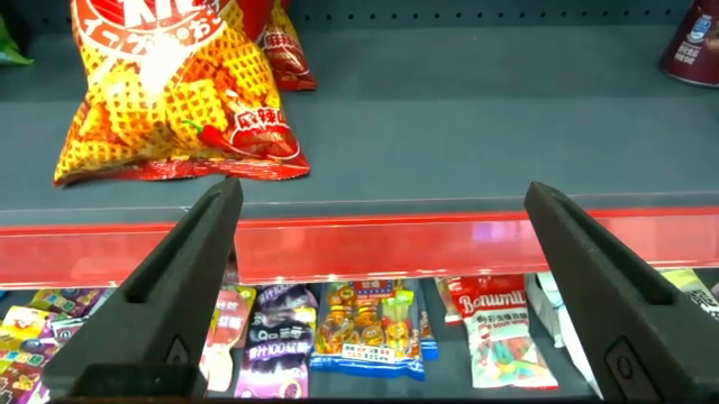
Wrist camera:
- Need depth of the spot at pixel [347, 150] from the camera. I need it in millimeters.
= 260
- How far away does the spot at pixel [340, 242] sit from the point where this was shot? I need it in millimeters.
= 215
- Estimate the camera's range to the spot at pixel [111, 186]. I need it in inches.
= 9.1
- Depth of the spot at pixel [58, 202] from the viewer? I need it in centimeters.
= 22.3
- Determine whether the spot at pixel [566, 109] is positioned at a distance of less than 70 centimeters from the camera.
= Yes.
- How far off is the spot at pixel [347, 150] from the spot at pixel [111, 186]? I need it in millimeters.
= 153
